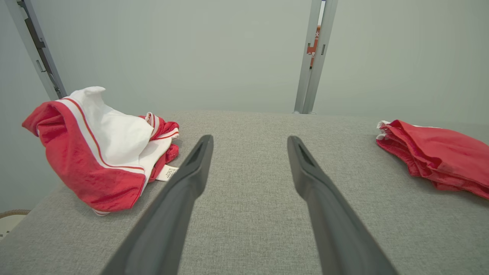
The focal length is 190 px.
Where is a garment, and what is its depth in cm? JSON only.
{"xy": [106, 145], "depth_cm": 23.2}
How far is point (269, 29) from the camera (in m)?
0.629
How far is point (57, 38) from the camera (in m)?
0.656
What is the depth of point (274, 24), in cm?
62.1
